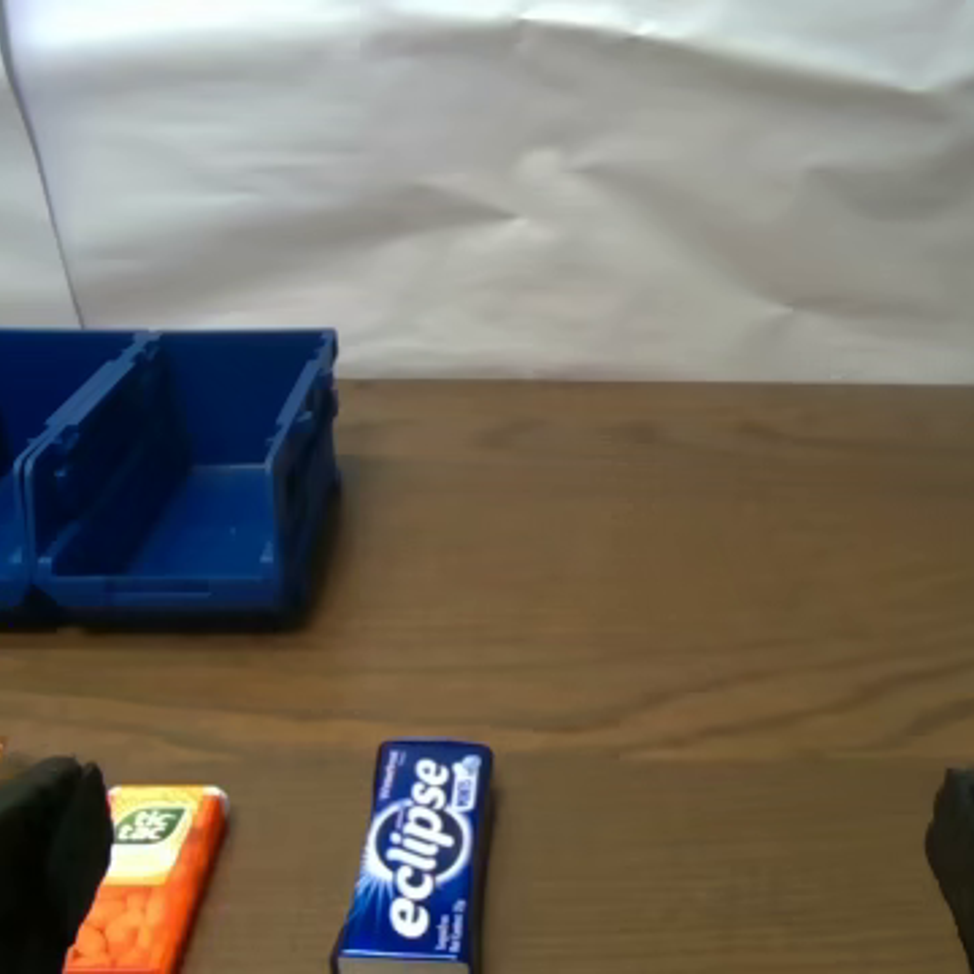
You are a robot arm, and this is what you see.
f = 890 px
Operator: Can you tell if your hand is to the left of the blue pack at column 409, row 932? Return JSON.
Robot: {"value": false}
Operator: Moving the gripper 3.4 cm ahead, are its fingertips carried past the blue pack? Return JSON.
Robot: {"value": false}
